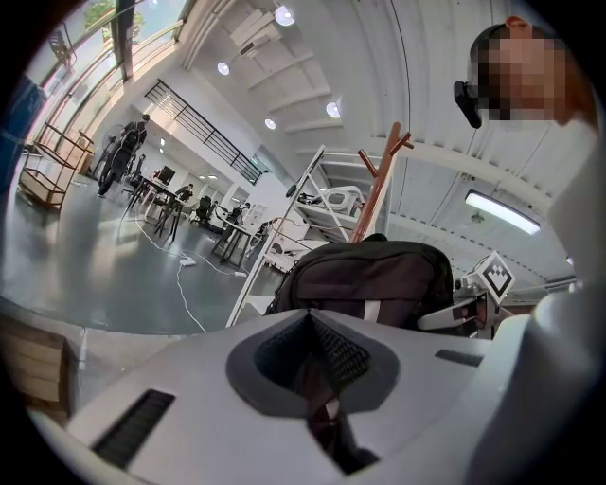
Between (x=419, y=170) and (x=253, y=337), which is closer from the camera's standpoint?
(x=253, y=337)

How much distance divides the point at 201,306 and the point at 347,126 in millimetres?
2388

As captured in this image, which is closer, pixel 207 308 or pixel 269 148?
pixel 207 308

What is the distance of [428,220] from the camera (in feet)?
7.845

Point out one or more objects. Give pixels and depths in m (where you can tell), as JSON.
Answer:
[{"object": "rack", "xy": [379, 180], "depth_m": 0.367}, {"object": "thin dark strap", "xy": [322, 399]}, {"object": "backpack", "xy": [370, 276]}]

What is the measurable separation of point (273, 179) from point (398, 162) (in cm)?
532.7

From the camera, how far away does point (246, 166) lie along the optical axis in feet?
18.513

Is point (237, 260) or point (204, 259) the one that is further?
point (237, 260)

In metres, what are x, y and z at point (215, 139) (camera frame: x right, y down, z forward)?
(-3.406, -3.863, 4.234)

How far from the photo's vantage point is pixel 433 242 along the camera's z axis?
9.481ft

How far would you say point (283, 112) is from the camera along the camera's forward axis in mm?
3914

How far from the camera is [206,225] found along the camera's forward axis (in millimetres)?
4655

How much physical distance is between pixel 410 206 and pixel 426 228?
2.386ft

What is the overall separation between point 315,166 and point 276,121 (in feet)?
17.471

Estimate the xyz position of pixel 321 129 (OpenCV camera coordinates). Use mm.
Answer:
(552, -3766, 4074)

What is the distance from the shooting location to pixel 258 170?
6.066 metres

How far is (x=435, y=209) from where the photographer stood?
2.032 metres

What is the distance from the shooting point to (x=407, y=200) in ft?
7.462
